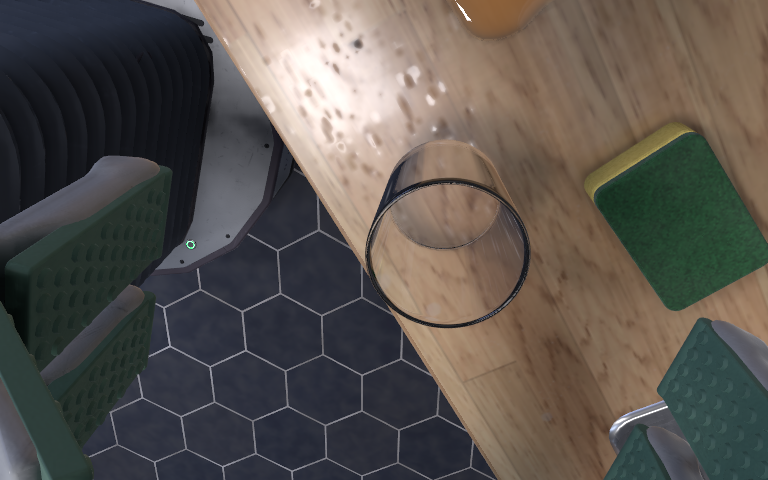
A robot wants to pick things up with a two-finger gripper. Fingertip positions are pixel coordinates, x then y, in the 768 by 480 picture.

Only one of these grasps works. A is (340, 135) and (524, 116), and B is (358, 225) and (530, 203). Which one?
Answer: B

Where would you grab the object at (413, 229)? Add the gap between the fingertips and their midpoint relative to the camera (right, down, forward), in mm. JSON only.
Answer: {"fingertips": [[371, 198], [517, 189]], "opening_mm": 90, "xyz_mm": [37, -28, 372]}

